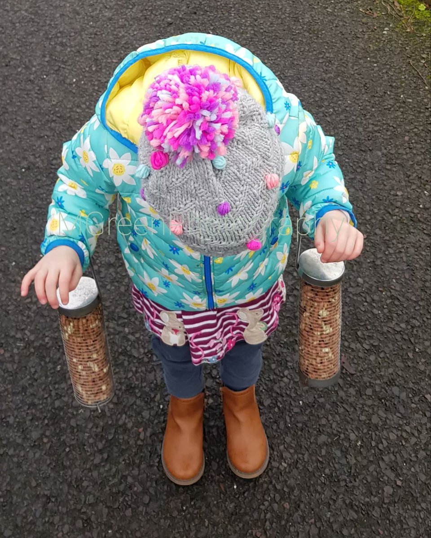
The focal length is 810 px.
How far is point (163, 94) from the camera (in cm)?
98.8
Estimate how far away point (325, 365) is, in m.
1.343
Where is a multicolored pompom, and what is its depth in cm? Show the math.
Position in the image: (191, 112)
Edges: (151, 143), (231, 81)
Apparent size = sqrt((231 - 151)^2 + (143 - 81)^2) = 101 px
True size ≈ 12.5 cm
Depth = focal length * true size / apparent size = 810 * 12.5 / 101 = 100.2 cm
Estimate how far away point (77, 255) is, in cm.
122.2
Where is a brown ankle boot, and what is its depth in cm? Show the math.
Position in the image: (184, 440)
Edges: (181, 484), (186, 398)
Apparent size = sqrt((186 - 181)^2 + (484 - 398)^2) = 86 px
True size ≈ 16.8 cm
Depth = focal length * true size / apparent size = 810 * 16.8 / 86 = 158.2 cm
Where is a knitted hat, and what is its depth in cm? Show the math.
Position in the image: (209, 160)
Edges: (180, 67), (237, 252)
Apparent size = sqrt((237 - 180)^2 + (252 - 67)^2) = 194 px
True size ≈ 24.6 cm
Depth = focal length * true size / apparent size = 810 * 24.6 / 194 = 102.7 cm
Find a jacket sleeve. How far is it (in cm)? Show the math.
Position in the image: (80, 194)
Edges: (82, 268), (94, 116)
Apparent size = sqrt((94 - 82)^2 + (268 - 116)^2) = 152 px
True size ≈ 23.2 cm
Depth = focal length * true size / apparent size = 810 * 23.2 / 152 = 123.6 cm
